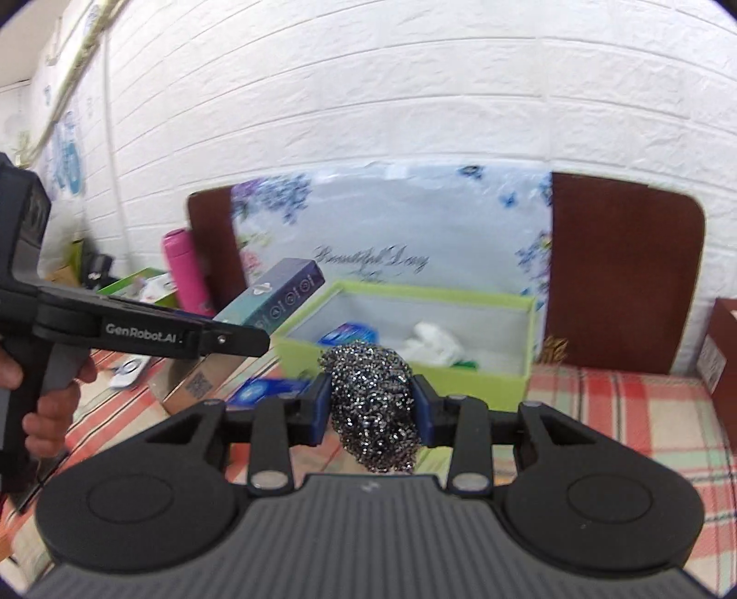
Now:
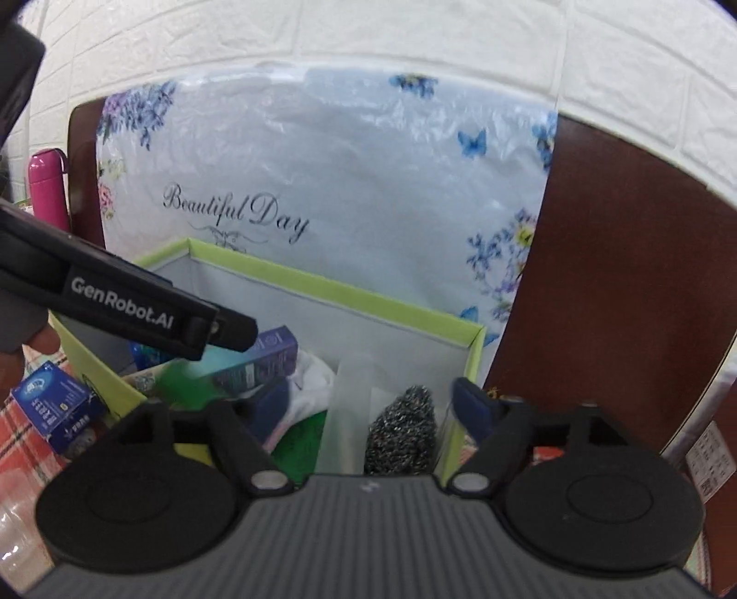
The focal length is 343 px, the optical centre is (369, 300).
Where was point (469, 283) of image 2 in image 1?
[521, 275]
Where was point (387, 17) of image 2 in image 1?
[444, 126]
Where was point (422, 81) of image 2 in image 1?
[476, 168]
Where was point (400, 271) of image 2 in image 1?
[484, 277]
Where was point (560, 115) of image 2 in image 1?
[552, 173]
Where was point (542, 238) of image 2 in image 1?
[556, 243]
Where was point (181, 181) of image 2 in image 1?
[329, 244]
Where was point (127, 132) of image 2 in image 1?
[268, 213]
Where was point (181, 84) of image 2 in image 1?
[315, 178]
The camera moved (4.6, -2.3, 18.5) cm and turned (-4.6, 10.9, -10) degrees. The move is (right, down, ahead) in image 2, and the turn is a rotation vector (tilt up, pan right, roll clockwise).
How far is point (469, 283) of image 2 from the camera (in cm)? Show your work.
In image 1: (521, 275)
Lens distortion: too large to triangulate
Estimated depth ≈ 22.4 cm
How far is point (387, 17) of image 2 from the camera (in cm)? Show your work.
In image 1: (444, 126)
Lens distortion: too large to triangulate
Estimated depth ≈ 18.6 cm
